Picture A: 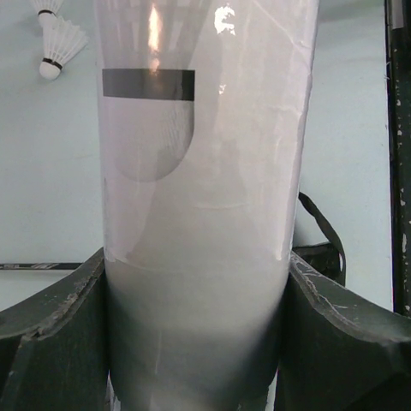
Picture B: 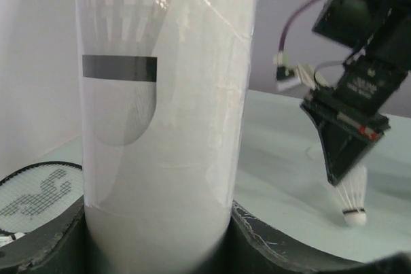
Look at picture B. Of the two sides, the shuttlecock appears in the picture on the right.
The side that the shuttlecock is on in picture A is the left.
